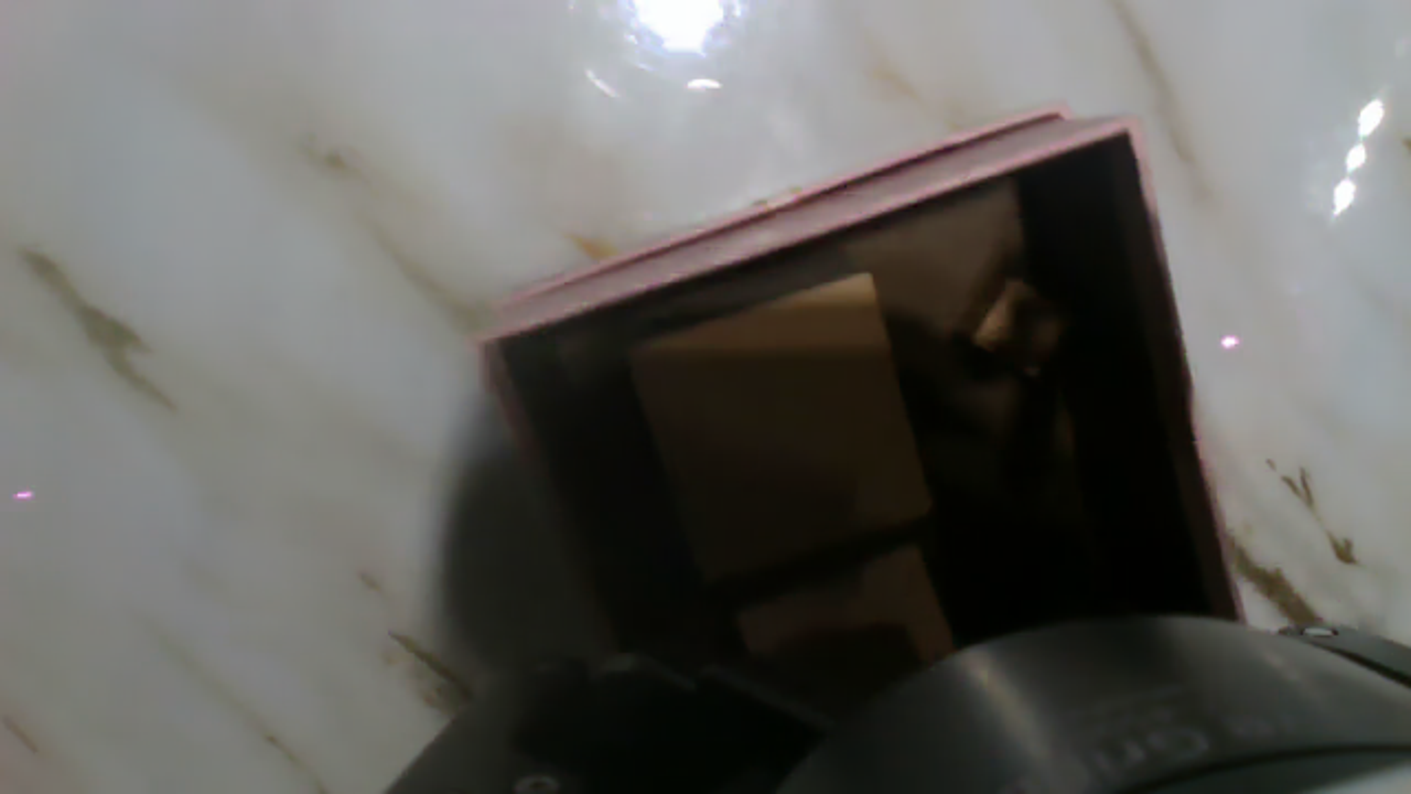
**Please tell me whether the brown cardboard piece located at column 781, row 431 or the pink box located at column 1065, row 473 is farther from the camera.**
the pink box

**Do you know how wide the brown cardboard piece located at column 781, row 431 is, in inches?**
2.2 inches

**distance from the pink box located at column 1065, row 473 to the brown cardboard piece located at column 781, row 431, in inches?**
4.6 inches

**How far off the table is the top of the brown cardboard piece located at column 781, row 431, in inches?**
2.6 inches

